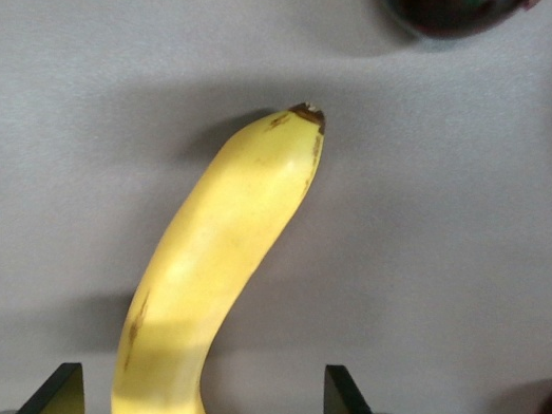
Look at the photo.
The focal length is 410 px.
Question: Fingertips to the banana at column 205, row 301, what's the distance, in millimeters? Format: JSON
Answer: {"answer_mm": 39}

